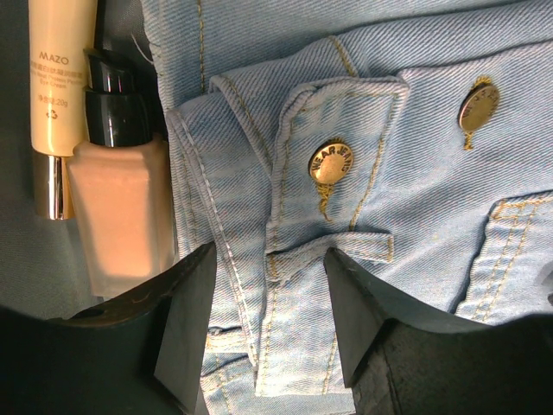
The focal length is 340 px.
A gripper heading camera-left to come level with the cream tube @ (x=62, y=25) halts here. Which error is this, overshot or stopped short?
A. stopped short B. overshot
A

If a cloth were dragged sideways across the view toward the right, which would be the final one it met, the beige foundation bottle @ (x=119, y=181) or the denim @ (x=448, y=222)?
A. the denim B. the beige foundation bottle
A

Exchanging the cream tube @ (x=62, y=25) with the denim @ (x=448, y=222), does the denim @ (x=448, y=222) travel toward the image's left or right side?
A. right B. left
B

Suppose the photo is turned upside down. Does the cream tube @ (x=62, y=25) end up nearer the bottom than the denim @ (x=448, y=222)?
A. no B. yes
B

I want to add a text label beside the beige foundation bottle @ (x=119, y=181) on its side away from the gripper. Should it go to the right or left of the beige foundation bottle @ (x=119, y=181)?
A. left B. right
A

